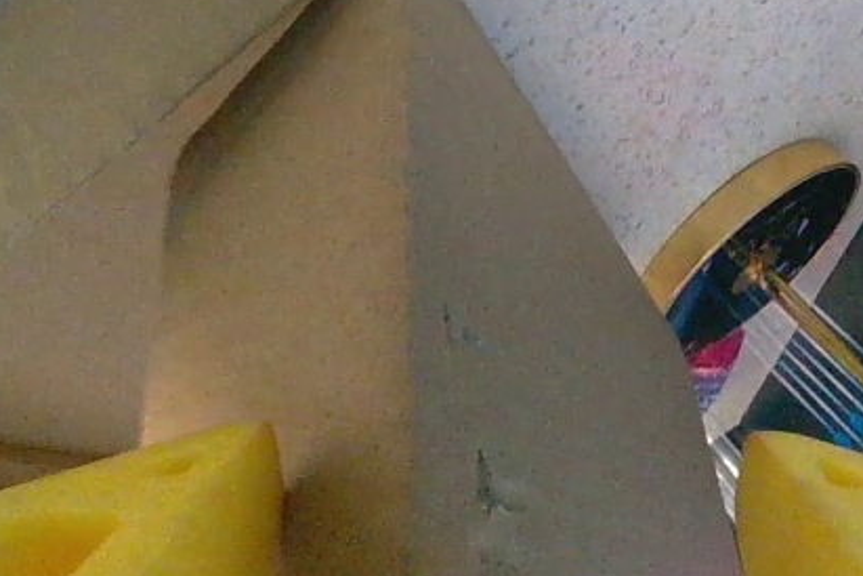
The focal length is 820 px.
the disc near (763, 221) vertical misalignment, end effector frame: Down 0.14 metres.
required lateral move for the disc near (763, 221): Right.
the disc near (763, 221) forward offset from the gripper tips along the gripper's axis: 0.29 metres.
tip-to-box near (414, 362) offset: Left 0.01 metres, up 0.01 metres, forward 0.01 metres.
